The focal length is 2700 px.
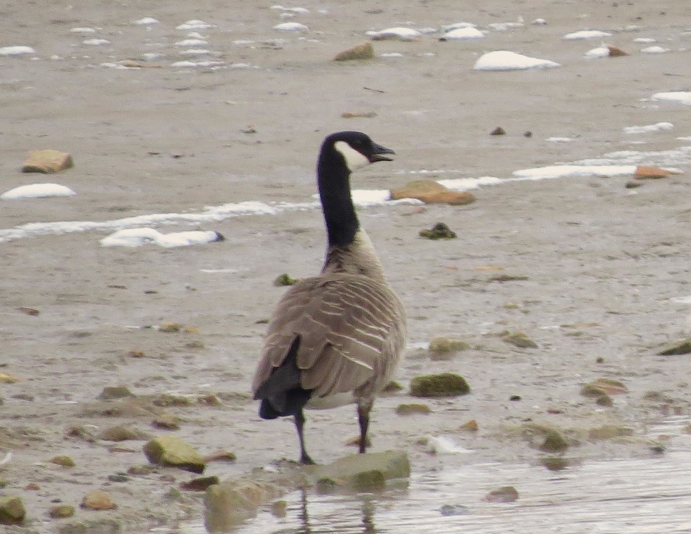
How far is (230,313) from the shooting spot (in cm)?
1503

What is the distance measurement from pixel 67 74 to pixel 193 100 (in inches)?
162

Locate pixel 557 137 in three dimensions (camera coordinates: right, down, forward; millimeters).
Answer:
(1889, -1157, 24094)

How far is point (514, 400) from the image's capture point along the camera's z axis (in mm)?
12156

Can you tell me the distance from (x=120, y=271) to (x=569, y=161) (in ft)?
20.8

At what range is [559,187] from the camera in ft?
67.4

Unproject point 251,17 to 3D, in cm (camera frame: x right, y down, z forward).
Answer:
(-135, -357, 3866)

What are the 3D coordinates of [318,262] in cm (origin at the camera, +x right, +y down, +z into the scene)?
(-17, -3, 1722)

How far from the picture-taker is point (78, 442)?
1071cm

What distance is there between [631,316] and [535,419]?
3205mm

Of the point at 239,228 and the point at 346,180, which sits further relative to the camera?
the point at 239,228

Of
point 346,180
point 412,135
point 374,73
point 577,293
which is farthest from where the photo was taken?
point 374,73

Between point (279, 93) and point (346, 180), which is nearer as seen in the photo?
point (346, 180)

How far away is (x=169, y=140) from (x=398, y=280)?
8.64m

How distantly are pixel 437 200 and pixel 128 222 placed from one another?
8.02 ft

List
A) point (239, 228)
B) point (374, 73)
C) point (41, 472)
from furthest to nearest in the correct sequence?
point (374, 73), point (239, 228), point (41, 472)

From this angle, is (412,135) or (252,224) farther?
(412,135)

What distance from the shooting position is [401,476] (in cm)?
1022

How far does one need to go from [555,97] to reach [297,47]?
7.32 m

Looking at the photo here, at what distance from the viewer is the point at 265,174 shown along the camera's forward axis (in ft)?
72.0

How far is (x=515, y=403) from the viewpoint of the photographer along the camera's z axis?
12086mm

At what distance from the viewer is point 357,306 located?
10.4 meters

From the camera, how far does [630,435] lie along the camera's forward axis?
1123 cm
